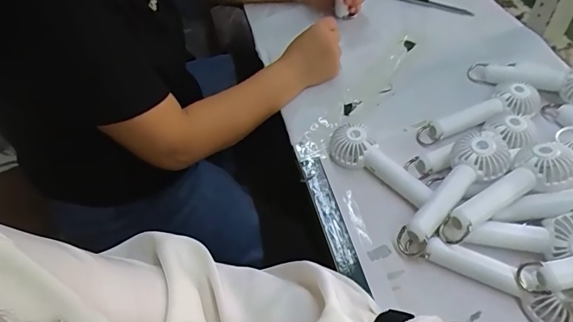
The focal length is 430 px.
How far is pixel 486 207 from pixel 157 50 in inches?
15.64

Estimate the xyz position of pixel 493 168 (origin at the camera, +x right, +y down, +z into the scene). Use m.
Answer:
(0.217, 0.008, 0.449)

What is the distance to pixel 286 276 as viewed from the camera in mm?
372

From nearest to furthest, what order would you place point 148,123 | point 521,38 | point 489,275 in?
point 489,275
point 148,123
point 521,38

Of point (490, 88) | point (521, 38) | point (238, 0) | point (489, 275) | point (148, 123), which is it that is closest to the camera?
point (489, 275)

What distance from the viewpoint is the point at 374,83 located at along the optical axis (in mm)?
609

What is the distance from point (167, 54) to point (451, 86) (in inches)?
15.12

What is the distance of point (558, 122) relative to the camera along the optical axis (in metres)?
0.527

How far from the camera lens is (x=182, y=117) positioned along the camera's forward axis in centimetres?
48.7

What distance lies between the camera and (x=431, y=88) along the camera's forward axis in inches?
23.61

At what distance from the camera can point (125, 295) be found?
27.5 centimetres

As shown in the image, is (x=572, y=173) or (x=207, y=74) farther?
(x=207, y=74)

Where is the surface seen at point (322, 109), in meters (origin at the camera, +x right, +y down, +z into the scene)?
(0.049, -0.069, 0.577)

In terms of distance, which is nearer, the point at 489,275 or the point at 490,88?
the point at 489,275

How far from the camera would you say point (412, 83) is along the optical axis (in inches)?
24.14

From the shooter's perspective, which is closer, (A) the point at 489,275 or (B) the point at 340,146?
(A) the point at 489,275

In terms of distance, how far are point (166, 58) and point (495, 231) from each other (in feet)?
1.351

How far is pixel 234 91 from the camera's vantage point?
1.744 ft

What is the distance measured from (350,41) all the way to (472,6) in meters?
0.243

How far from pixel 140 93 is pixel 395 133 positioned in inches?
13.17

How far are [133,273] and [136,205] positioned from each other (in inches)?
15.70

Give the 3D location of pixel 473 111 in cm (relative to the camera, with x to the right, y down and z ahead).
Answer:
(23.5, -6.2, 53.9)

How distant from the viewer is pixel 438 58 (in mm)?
636
